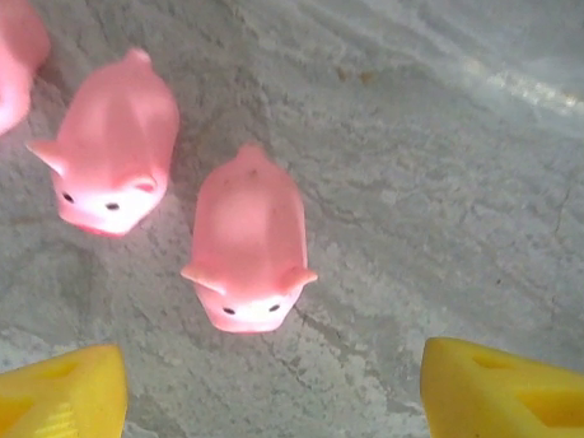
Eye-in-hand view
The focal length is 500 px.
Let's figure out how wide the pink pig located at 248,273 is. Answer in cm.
approximately 2.9 centimeters
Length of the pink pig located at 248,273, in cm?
approximately 4.4 centimeters
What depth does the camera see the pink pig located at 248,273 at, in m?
approximately 0.121 meters
